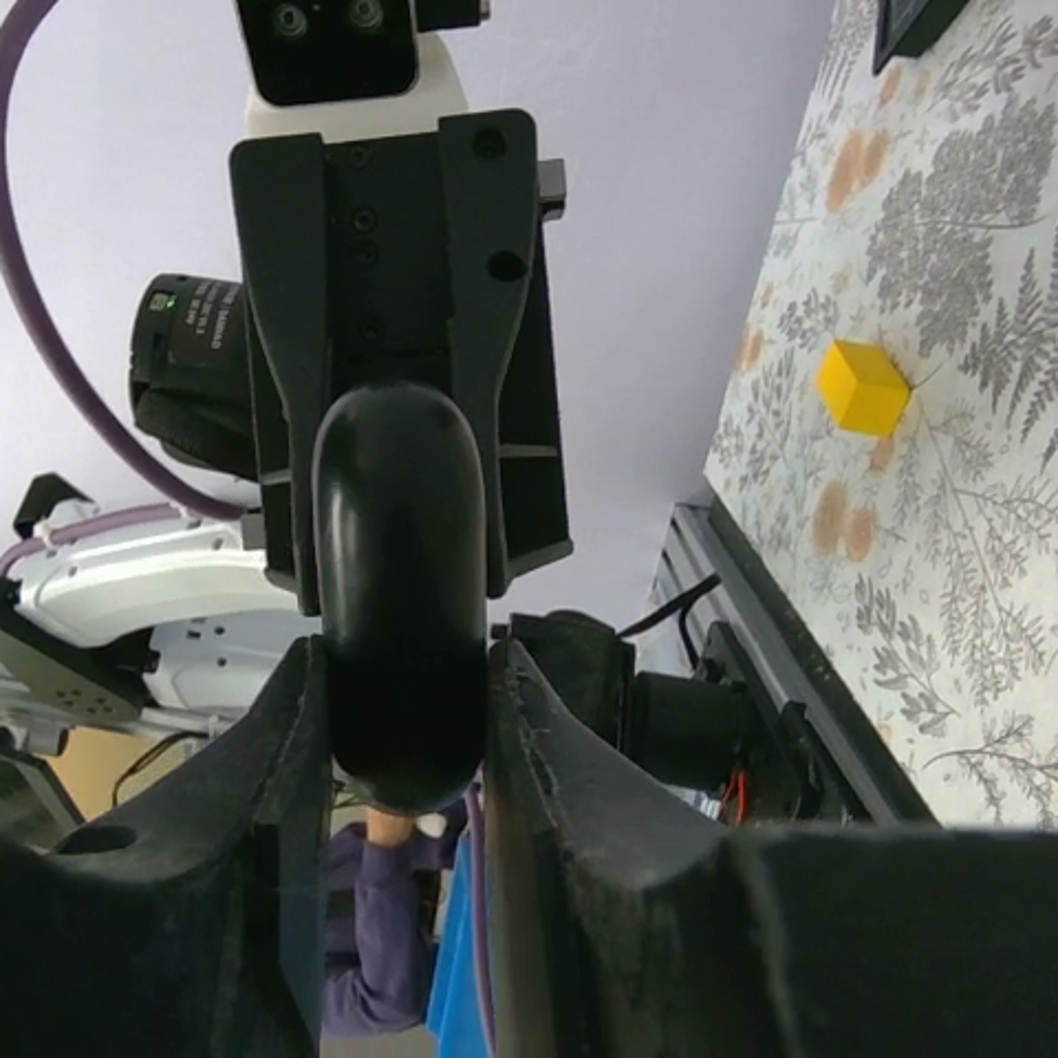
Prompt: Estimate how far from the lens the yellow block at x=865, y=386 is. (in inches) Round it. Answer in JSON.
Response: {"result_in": 17}

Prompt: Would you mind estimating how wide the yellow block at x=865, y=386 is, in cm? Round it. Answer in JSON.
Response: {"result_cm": 4}

